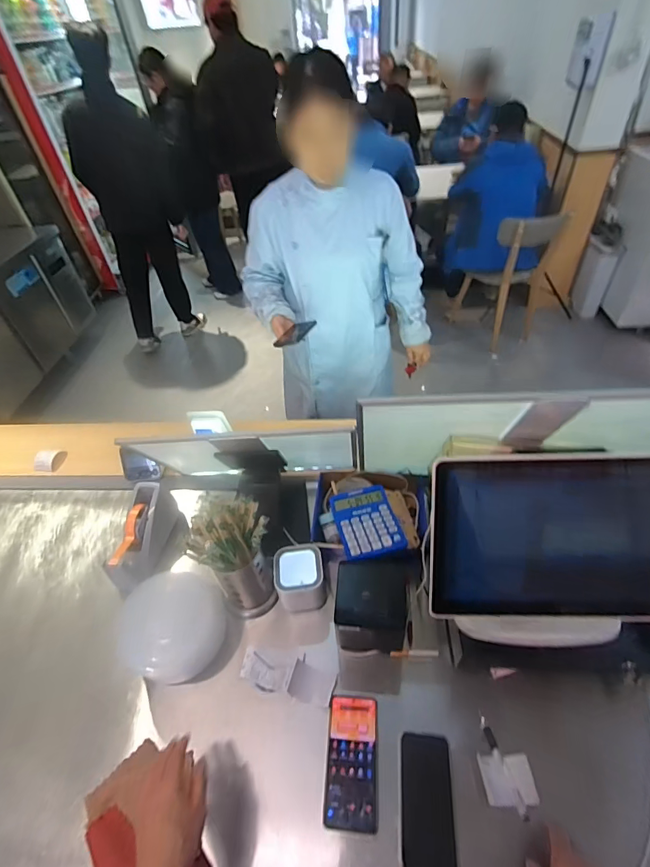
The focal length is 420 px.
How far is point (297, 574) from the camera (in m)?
0.759
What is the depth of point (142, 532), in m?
0.865
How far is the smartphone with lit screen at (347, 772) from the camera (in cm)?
64.1
